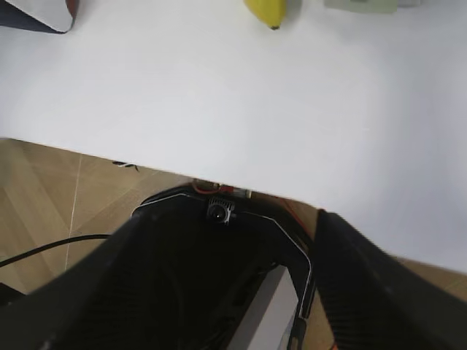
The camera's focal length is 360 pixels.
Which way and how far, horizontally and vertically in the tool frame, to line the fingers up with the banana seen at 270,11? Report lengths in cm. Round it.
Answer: 3 to the right / 6 up
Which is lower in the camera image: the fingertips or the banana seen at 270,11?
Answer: the fingertips
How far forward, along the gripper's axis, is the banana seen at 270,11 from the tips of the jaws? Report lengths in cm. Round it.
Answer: 20
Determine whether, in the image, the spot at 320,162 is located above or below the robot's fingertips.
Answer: above
